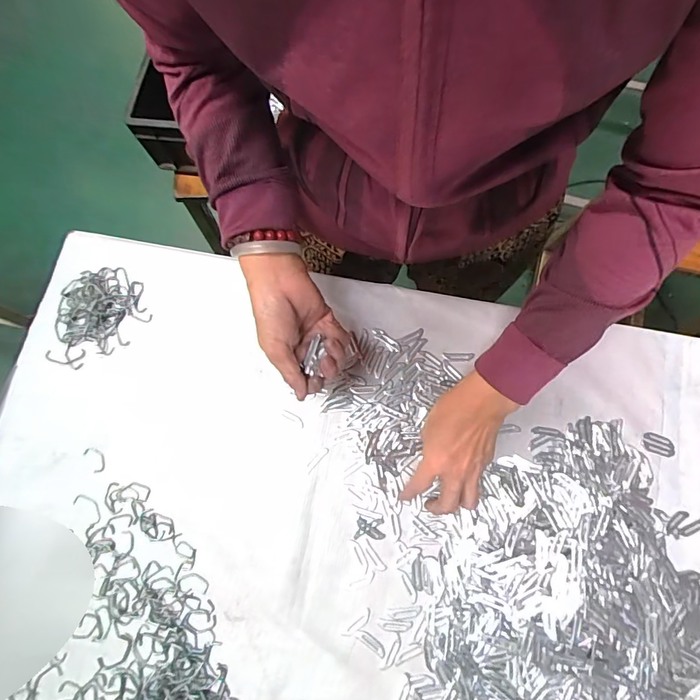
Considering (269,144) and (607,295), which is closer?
(607,295)

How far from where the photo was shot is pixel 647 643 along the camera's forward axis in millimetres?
411

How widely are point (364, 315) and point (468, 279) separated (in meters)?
0.193

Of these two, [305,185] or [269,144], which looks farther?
[305,185]

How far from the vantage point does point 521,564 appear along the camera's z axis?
0.427 m

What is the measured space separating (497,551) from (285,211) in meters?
0.396

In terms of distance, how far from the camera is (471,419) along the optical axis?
0.376 metres

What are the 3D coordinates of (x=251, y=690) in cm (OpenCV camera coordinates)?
(-9.9, 34.3, 42.9)

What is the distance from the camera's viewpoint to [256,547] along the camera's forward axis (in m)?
0.460

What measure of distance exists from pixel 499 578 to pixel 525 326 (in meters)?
0.262

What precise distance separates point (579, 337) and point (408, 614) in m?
0.326

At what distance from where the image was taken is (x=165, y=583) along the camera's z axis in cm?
45.0

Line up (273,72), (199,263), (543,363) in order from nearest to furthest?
(273,72), (543,363), (199,263)

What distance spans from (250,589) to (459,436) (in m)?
0.277

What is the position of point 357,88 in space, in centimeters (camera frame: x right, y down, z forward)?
(0.4, -14.9, 24.3)

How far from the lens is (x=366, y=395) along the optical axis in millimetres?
495

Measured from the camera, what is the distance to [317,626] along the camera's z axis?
1.444 feet

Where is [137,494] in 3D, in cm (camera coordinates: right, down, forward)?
(-23.5, 16.0, 47.2)

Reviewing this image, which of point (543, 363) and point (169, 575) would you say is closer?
point (543, 363)

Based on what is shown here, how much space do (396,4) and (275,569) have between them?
48.2 centimetres

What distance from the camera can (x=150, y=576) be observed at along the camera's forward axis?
0.452 meters

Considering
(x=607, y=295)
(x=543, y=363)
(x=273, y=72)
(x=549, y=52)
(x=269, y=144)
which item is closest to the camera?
(x=549, y=52)

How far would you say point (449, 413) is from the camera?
0.383m
